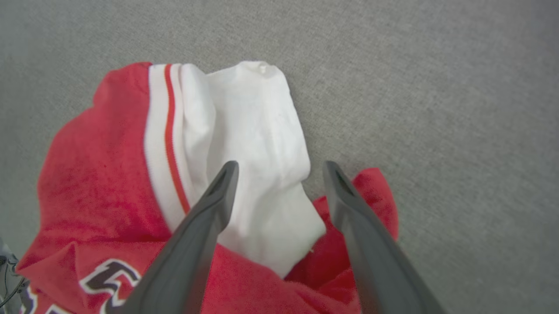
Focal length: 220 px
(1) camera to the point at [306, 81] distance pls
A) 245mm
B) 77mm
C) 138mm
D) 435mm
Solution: C)
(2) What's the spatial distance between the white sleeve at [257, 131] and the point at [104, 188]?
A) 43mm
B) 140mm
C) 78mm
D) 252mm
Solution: C)
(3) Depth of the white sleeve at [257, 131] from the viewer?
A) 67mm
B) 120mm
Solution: B)
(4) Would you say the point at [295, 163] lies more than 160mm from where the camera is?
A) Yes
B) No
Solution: B)
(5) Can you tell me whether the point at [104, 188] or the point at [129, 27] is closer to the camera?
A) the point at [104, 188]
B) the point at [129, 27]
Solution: A)
